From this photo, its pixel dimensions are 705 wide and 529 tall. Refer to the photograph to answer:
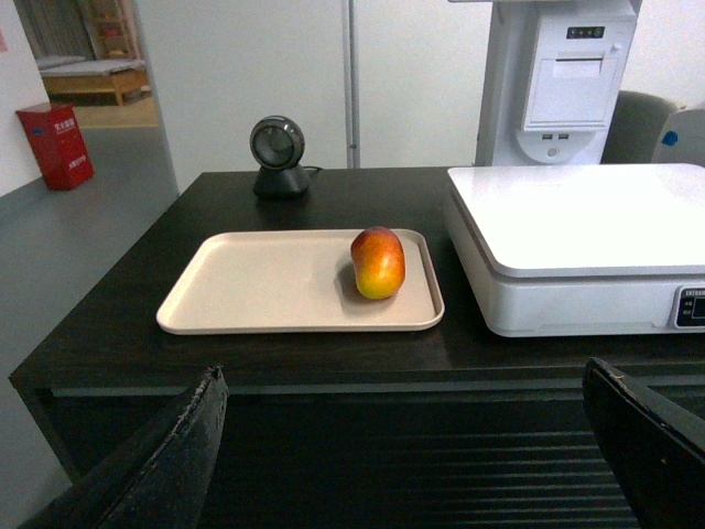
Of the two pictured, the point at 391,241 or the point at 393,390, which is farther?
the point at 391,241

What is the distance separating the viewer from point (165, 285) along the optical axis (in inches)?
20.89

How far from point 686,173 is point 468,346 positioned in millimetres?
412

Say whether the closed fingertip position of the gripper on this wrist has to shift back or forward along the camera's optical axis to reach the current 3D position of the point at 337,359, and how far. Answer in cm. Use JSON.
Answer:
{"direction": "forward", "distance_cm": 31.5}

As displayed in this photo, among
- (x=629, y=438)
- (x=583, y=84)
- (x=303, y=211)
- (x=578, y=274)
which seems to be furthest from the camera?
(x=303, y=211)

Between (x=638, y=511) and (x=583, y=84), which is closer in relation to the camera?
(x=638, y=511)

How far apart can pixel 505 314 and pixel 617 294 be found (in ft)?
0.32

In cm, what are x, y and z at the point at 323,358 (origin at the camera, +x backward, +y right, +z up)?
(-41.7, -3.8, -8.0)

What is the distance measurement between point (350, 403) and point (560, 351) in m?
0.20

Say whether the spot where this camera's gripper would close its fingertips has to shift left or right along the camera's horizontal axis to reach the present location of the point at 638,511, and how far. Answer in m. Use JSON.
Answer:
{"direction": "right", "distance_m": 0.045}

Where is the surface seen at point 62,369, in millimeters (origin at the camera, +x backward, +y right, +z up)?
(-410, -280, -89)

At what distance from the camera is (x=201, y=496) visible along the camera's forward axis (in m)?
0.08

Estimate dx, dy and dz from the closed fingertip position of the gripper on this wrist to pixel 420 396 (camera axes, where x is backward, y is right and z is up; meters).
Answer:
(-0.305, 0.043, -0.089)

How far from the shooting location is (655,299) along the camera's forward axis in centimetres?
38.8

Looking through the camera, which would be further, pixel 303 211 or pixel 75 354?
pixel 303 211

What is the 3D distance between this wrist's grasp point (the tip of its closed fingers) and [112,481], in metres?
0.06

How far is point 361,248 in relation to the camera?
0.49 meters

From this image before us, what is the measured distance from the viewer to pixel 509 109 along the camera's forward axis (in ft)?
2.12

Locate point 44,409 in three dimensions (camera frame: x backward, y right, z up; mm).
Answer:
(-423, -307, -131)

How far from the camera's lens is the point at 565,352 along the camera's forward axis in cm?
41.2

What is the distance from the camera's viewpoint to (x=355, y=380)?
1.317 feet

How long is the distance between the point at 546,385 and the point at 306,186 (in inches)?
21.07

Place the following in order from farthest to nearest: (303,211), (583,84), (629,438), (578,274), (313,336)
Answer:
1. (303,211)
2. (583,84)
3. (313,336)
4. (578,274)
5. (629,438)

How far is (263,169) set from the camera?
76.5 centimetres

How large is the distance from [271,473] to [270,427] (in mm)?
62

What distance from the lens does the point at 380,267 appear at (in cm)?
46.8

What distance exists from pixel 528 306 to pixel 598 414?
32.3cm
